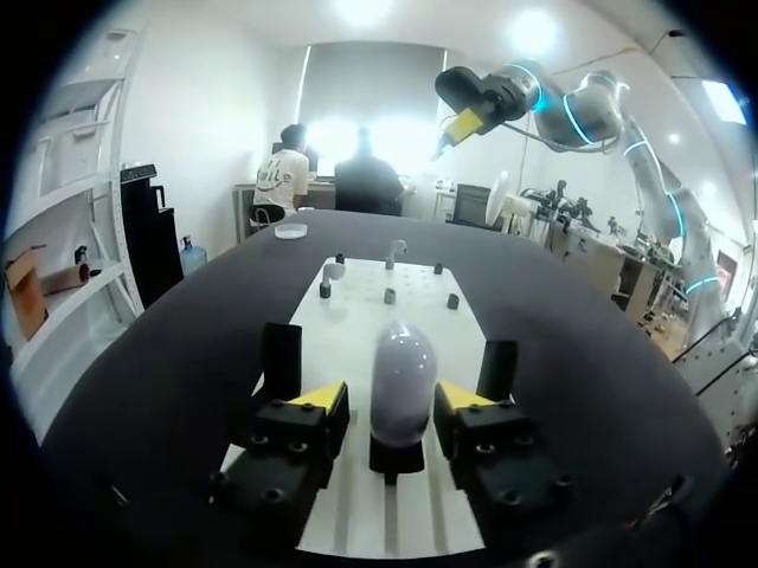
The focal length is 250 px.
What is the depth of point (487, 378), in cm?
12.3
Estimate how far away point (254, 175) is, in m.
2.160
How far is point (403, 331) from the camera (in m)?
0.091
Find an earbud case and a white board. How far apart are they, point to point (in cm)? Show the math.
Earbud case: pixel (400, 366), depth ≈ 8.3 cm
White board: pixel (416, 310), depth ≈ 22.2 cm
Gap across the image ≈ 2.1 cm
Depth gap = 22.2 - 8.3 = 13.9 cm
Distance = √(gap across the image² + depth gap²) = √(2.1² + 13.9²) = 14.1 cm
